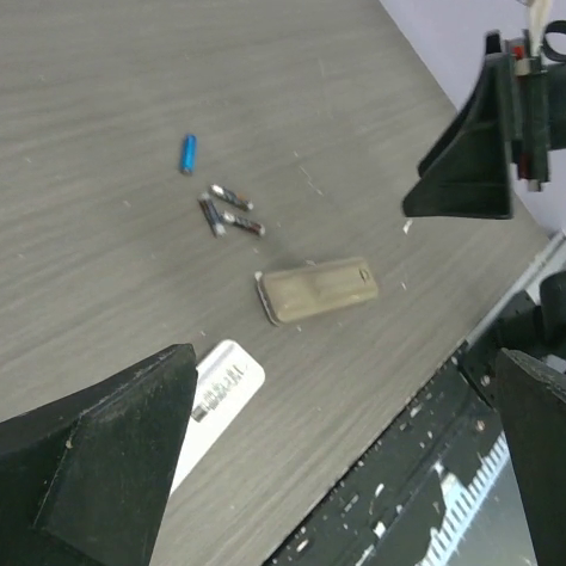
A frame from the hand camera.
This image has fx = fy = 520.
Q1. How far ahead along the tool axis is the beige battery cover @ (308,291) from the TCP?
[a] 0.235 m
[b] 0.498 m
[c] 1.058 m
[d] 0.110 m
A1. a

Q2. How much approach distance remains between the fingertips and the blue battery @ (189,149)?
[a] 0.338 m
[b] 0.204 m
[c] 0.124 m
[d] 0.559 m
A2. a

Q3. The blue battery @ (189,149) - right of the hand or not?
[a] Yes
[b] No
A3. b

Q4. I need to line up with the beige battery cover @ (308,291). How far sideways?
[a] right: 0.038 m
[b] left: 0.038 m
A4. b

